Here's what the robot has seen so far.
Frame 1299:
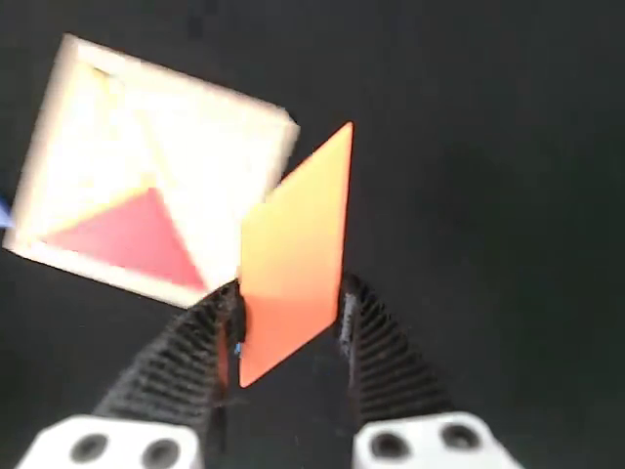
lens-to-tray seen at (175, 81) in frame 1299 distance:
0.243 m.
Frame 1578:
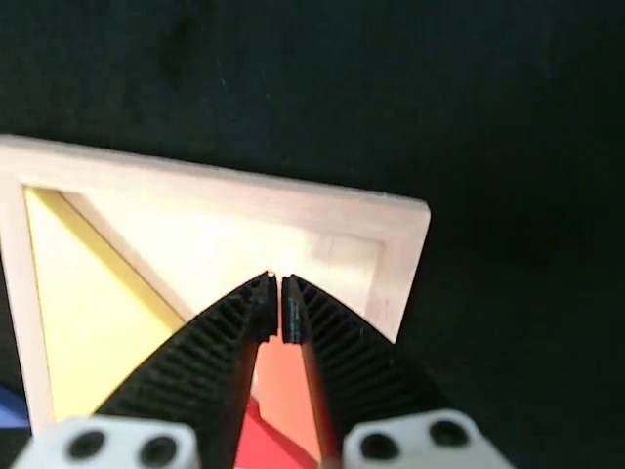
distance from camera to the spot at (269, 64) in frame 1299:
0.248 m.
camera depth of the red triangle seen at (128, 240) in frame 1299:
0.252 m.
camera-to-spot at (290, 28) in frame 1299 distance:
0.247 m.
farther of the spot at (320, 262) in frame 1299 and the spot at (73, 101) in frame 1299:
The spot at (73, 101) in frame 1299.
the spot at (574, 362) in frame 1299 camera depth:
0.293 m.
